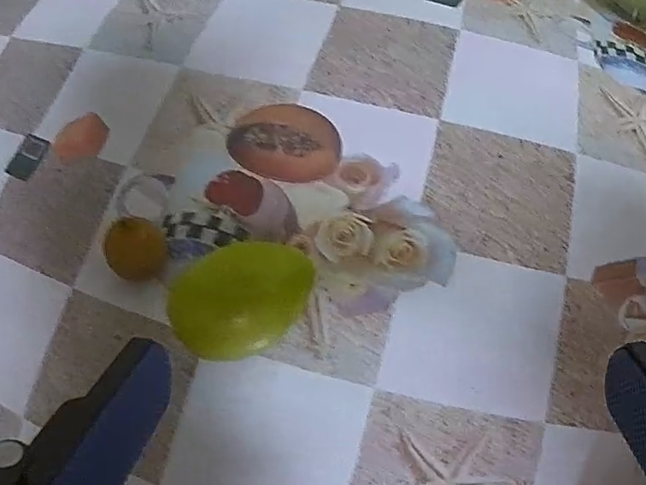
Width-wise, the green mango @ (240, 298) comes in at 1.5 inches.
A straight line from the small brownish-orange fruit @ (134, 246) to the green mango @ (240, 298) would be 2.1 inches long.
